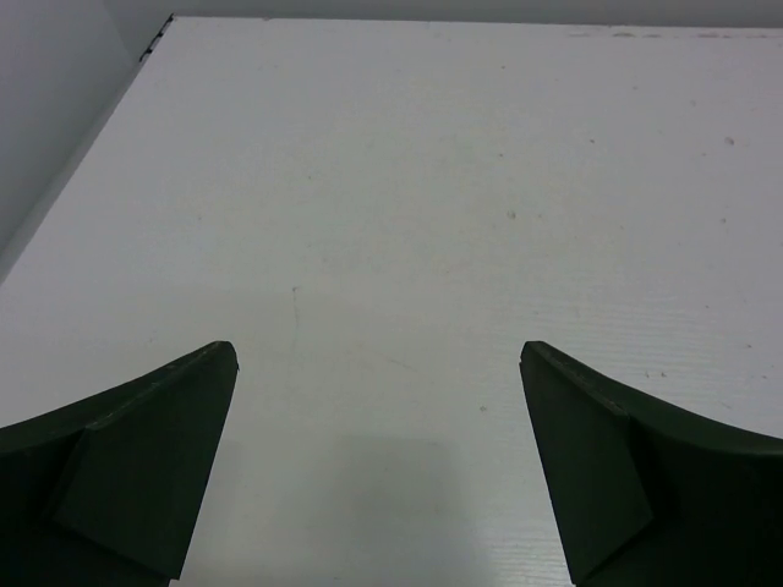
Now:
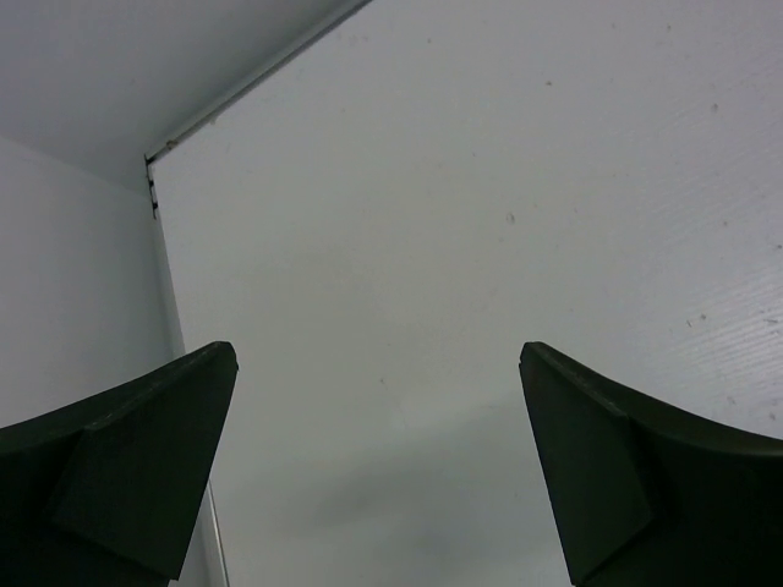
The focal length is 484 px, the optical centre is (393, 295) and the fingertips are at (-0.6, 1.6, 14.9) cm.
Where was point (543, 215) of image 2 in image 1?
[544, 227]
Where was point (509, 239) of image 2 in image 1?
[503, 231]
